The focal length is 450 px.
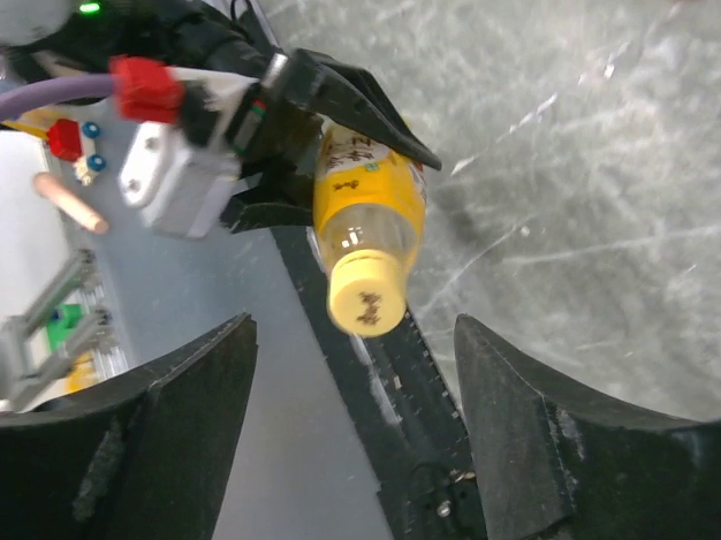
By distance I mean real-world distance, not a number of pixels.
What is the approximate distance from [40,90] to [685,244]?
387 millimetres

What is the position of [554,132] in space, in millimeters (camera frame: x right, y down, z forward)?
(164, -116, 376)

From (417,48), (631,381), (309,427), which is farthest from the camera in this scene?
(309,427)

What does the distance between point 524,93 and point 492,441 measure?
1.204 feet

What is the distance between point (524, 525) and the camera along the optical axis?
0.080 m

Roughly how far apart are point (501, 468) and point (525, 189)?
0.336 meters

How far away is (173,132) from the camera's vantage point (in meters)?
0.169

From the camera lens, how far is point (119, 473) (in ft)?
0.231

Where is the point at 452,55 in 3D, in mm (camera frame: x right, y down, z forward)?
(88, -207, 430)

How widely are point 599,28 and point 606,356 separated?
0.869 ft

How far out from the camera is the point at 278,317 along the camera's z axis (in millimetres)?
545

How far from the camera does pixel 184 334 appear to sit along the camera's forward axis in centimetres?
64.7

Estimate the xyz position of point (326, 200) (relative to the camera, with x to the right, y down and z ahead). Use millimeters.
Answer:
(-17, -34, 225)

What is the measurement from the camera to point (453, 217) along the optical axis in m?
0.425

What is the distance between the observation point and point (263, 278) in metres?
0.561

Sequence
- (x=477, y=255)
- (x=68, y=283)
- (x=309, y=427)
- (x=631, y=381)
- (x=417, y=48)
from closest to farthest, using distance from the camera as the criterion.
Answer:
(x=631, y=381) < (x=477, y=255) < (x=417, y=48) < (x=309, y=427) < (x=68, y=283)

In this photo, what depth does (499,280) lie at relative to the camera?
15.74 inches

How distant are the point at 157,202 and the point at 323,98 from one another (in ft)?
0.298

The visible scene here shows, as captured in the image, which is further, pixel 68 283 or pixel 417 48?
pixel 68 283

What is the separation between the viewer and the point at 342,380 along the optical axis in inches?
19.18

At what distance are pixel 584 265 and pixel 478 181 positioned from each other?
0.119m

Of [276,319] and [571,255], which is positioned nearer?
[571,255]

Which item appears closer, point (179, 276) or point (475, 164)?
point (475, 164)
